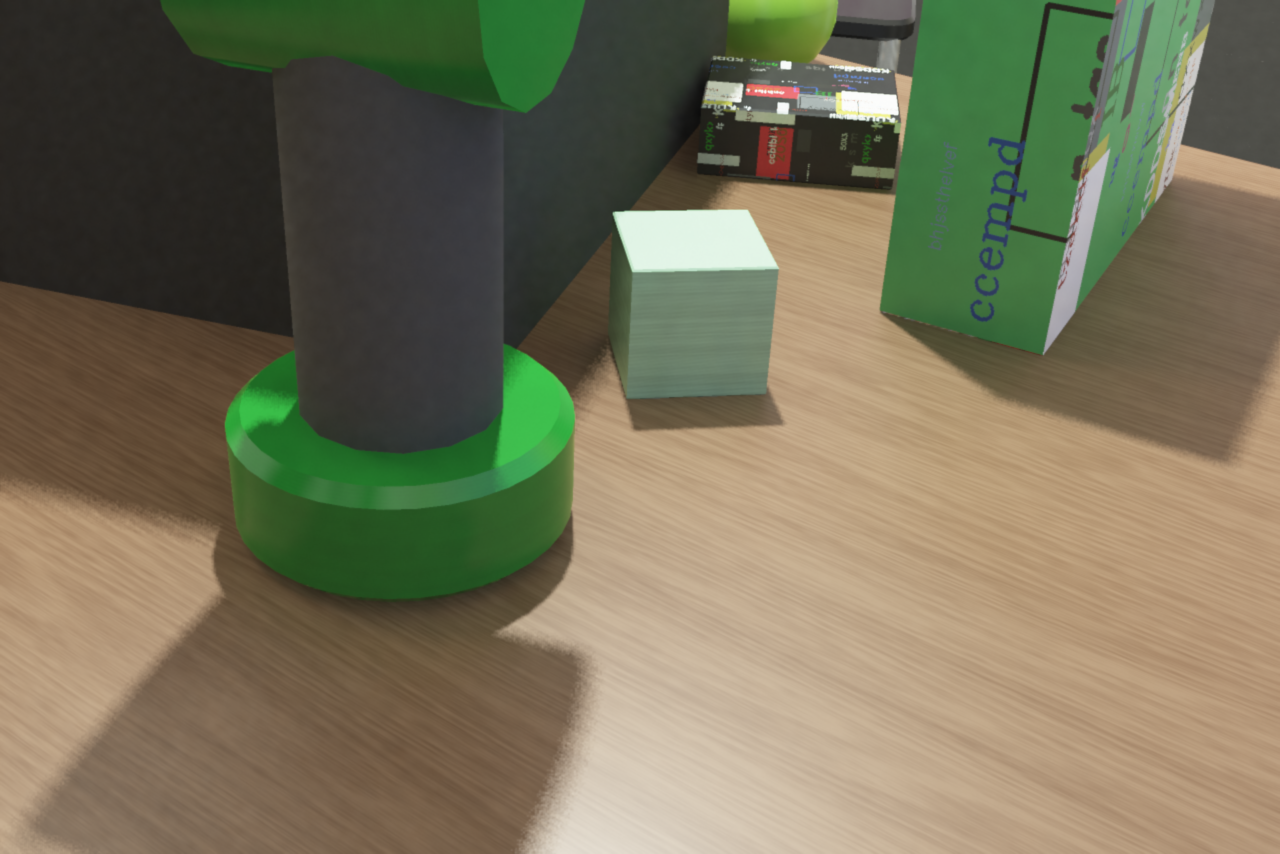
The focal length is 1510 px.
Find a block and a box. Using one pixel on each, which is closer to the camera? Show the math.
Block: at (691, 303), depth: about 46.4 cm
Box: at (799, 123), depth: about 63.0 cm
Comparison: 46.4 < 63.0
Closer: block
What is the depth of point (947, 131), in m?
0.498
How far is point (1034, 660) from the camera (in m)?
0.376
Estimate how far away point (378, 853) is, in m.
0.313
